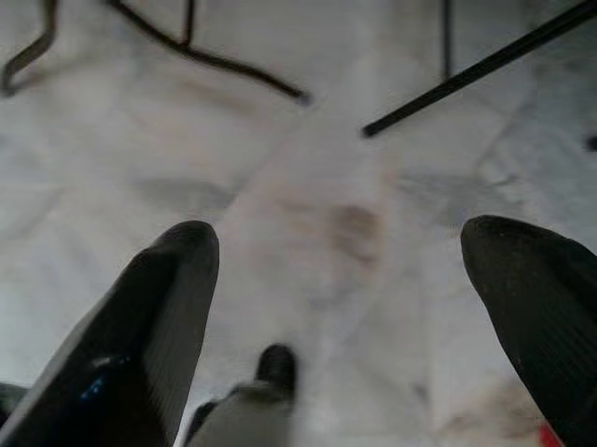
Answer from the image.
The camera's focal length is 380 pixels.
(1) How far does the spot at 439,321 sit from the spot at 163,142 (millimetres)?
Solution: 635
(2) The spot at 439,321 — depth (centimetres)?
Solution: 63.9
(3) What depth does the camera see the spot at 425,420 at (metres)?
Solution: 0.603
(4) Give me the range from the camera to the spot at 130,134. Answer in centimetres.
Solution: 78.9
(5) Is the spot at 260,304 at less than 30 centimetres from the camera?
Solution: Nope
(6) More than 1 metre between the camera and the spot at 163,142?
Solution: Nope
